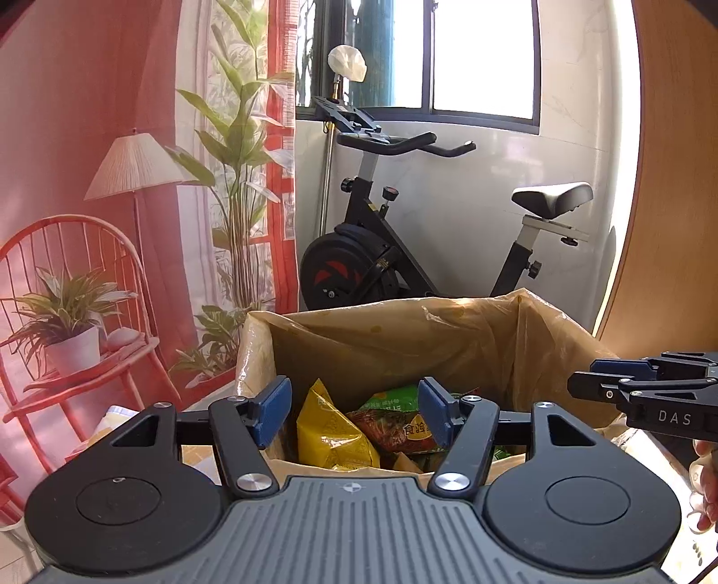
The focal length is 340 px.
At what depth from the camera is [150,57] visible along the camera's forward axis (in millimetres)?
456

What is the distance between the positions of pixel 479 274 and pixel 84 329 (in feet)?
4.137

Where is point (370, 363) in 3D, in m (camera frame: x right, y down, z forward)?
(0.018, 0.058, 0.326)

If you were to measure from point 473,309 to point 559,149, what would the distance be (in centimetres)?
95.0

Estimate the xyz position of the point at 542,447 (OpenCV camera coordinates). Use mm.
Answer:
(46, 35, 67)

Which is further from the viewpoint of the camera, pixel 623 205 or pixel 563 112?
pixel 563 112

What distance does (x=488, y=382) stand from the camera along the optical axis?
0.359 metres

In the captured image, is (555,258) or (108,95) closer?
(108,95)

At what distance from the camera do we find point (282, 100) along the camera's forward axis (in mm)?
793

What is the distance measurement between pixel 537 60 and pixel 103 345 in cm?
159.9

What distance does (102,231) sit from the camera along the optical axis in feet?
1.725

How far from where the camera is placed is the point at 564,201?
0.669m

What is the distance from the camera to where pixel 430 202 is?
125.3cm

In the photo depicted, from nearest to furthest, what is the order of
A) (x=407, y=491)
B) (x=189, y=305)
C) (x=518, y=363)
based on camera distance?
(x=407, y=491)
(x=518, y=363)
(x=189, y=305)

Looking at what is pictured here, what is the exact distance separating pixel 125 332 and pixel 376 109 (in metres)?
1.348

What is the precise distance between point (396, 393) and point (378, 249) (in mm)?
861

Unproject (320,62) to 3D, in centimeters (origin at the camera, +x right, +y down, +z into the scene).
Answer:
(-15.6, -117.9, 132.4)

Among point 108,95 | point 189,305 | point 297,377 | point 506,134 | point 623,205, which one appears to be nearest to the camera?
point 297,377

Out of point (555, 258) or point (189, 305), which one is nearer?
point (189, 305)

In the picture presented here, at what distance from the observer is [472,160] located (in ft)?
3.546

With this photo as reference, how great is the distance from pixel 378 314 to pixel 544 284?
1.001m

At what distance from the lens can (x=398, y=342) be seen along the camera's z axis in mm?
327

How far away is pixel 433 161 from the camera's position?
1.175 meters
